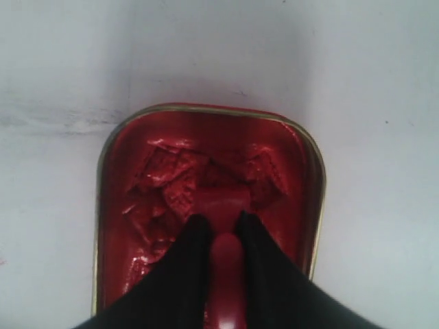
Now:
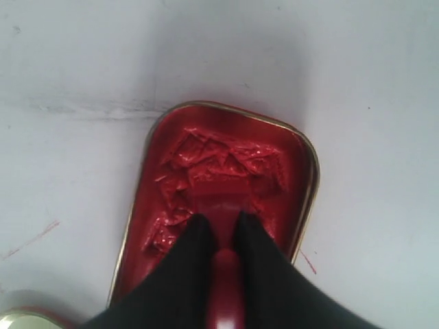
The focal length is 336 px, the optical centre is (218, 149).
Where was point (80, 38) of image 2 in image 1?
[32, 31]
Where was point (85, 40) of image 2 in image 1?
[38, 33]
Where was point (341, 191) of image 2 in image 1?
[351, 219]
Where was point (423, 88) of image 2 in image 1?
out of view
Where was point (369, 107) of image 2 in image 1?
[385, 121]
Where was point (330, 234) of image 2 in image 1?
[337, 269]
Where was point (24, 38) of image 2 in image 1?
out of view
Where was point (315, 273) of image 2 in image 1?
hidden
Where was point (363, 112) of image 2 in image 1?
[379, 126]
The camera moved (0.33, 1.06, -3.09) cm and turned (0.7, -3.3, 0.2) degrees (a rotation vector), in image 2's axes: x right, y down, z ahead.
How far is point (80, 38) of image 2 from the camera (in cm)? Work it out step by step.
Same point in image 1: (32, 31)
Lens distortion: small
Corrected for the turn = (32, 31) rotated by (-0.7, 3.3, -0.2) degrees = (57, 40)
Shift in x = 57 - 80 = -23 px
Pixels from centre = 57 - 218 = -161 px
Depth = (focal length × move right - pixels from centre × move ahead) / shift = (336 × 0.33 - (-161) × (-3.09)) / (-23) = (110.88 - 497.49) / (-23) = -386.61 / (-23) = 16.8 cm
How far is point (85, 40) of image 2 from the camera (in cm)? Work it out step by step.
Same point in image 1: (38, 33)
Lens distortion: small
Corrected for the turn = (38, 33) rotated by (-0.7, 3.3, -0.2) degrees = (62, 41)
Shift in x = 62 - 85 = -23 px
Pixels from centre = 62 - 218 = -156 px
Depth = (focal length × move right - pixels from centre × move ahead) / shift = (336 × 0.33 - (-156) × (-3.09)) / (-23) = (110.88 - 482.04) / (-23) = -371.16 / (-23) = 16.1 cm
